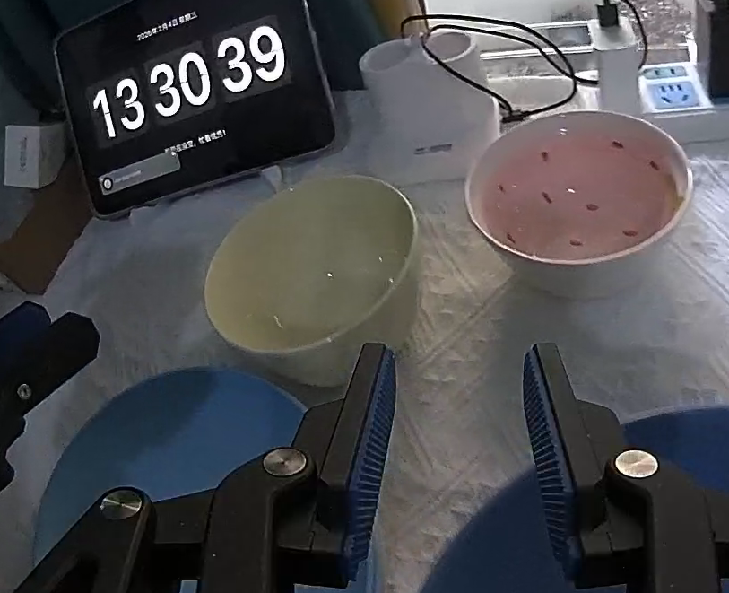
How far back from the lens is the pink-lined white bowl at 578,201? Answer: 0.31 m
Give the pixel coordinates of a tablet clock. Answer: 195,84
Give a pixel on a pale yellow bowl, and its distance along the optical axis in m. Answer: 312,274, 0.34 m
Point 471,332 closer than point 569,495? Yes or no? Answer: no
